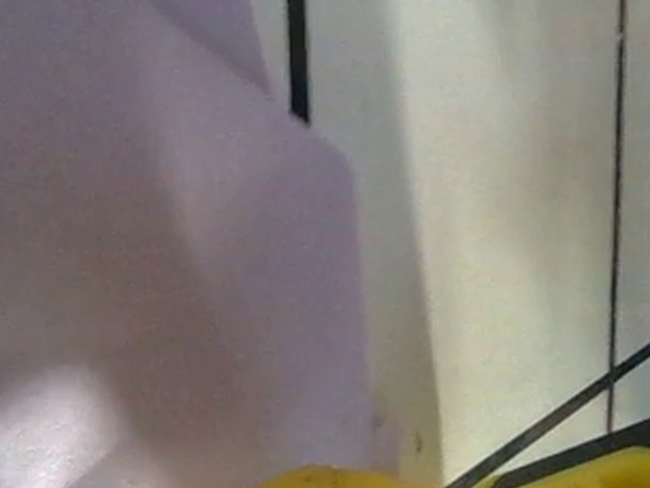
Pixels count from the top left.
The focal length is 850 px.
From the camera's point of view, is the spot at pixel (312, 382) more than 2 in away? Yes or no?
yes
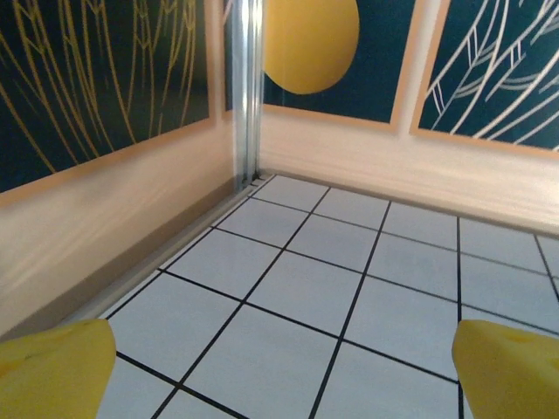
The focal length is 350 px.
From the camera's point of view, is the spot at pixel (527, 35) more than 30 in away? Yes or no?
no
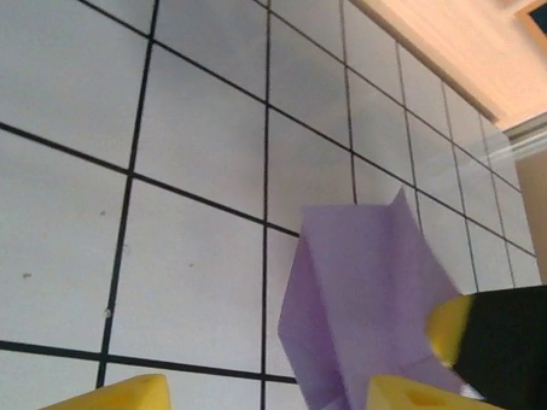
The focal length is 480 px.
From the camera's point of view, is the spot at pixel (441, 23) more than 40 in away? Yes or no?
no
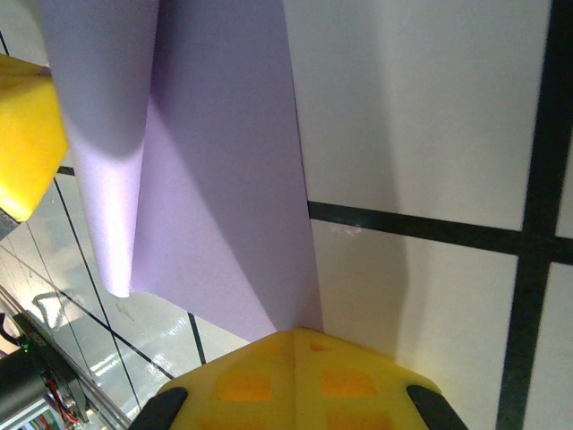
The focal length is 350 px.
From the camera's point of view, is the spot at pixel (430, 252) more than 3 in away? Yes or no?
no
